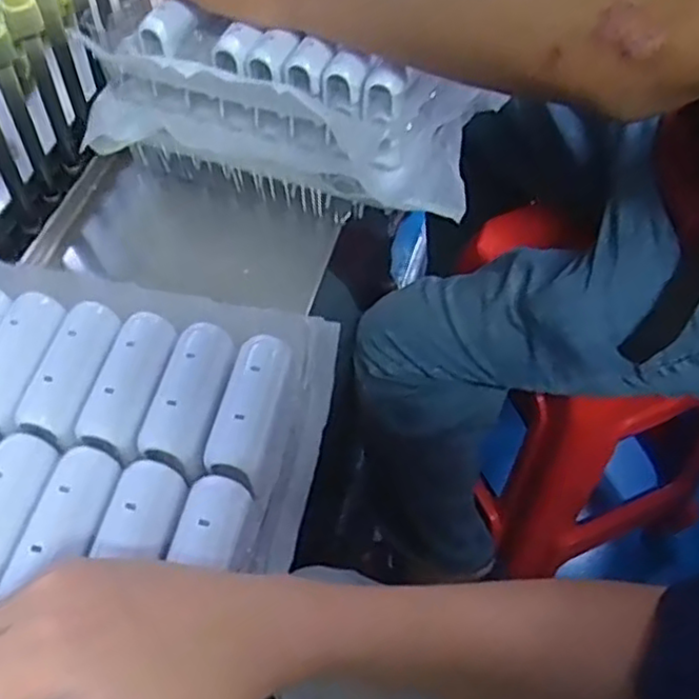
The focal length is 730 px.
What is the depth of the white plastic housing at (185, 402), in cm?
37.1
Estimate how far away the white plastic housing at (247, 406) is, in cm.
37.6
